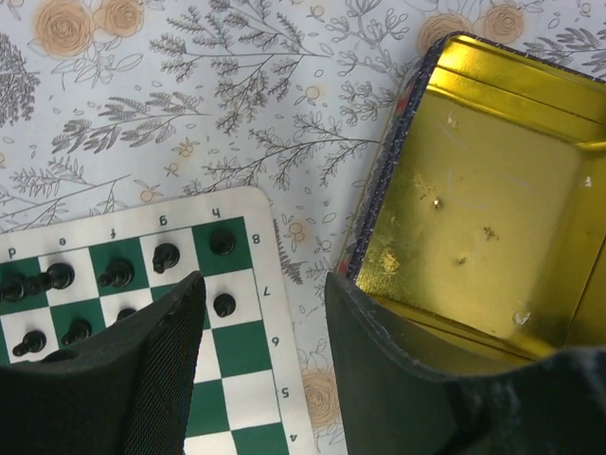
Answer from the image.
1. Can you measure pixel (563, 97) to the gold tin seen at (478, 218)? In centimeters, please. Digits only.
9.0
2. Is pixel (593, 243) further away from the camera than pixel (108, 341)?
Yes
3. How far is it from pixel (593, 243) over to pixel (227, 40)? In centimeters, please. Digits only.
28.9
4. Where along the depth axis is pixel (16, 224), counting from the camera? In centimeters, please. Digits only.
27.1
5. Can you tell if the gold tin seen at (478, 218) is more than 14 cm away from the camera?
Yes
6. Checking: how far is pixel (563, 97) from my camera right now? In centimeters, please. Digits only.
27.2
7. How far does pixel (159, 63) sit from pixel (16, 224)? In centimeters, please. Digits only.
15.1
